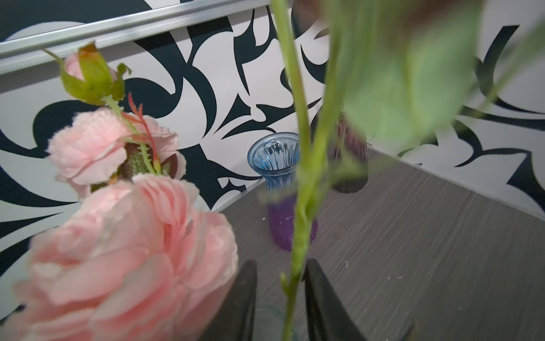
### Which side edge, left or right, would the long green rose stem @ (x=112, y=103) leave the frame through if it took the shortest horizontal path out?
left

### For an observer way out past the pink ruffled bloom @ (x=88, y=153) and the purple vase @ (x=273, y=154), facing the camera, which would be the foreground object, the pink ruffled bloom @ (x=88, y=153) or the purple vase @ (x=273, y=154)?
the purple vase

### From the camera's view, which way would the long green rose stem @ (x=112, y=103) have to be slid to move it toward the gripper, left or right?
right

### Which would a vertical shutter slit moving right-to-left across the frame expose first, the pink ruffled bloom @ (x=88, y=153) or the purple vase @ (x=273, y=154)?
the purple vase

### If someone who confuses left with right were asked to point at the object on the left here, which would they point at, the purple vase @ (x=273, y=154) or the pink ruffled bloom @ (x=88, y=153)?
the purple vase

